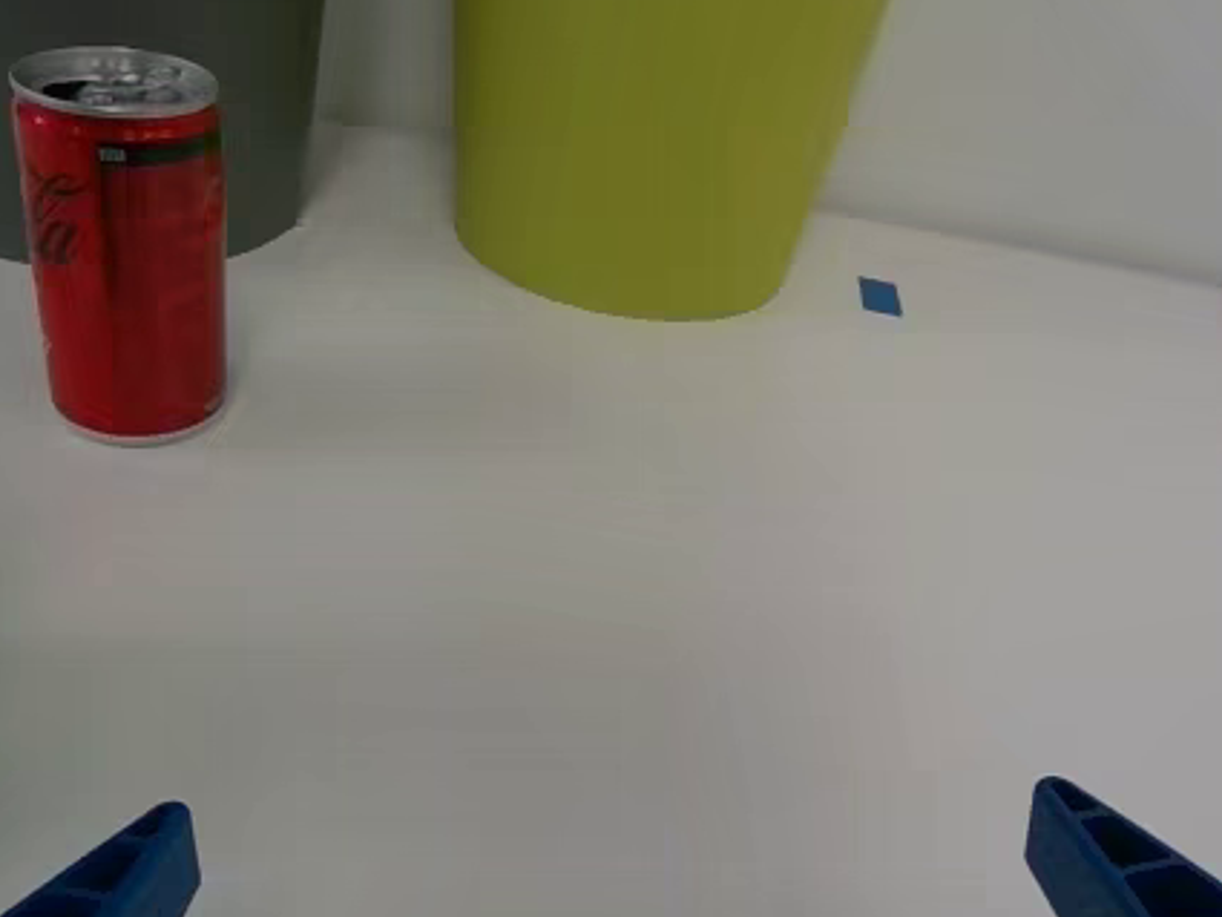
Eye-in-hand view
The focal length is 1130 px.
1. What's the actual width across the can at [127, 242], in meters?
My estimate is 0.05 m.
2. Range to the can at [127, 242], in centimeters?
30 cm or so.
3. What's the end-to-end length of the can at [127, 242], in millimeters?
around 112 mm
